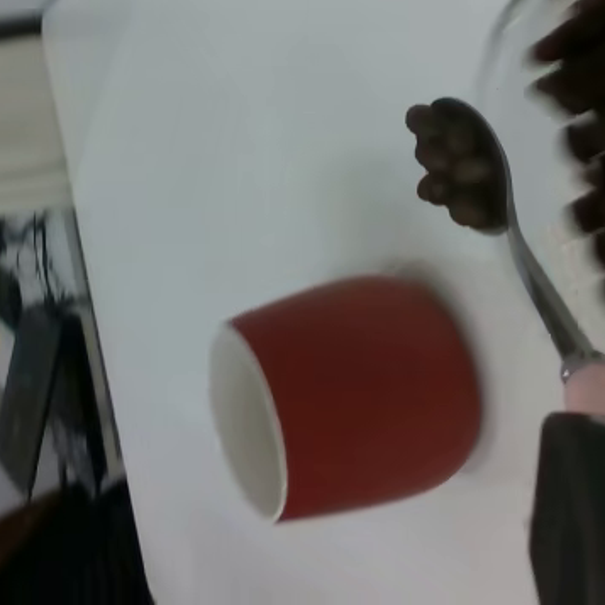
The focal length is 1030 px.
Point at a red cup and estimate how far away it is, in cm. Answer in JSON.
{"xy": [348, 405], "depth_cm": 37.1}
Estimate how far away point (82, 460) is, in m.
1.49
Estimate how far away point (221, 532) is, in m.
0.75
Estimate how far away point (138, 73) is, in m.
0.72
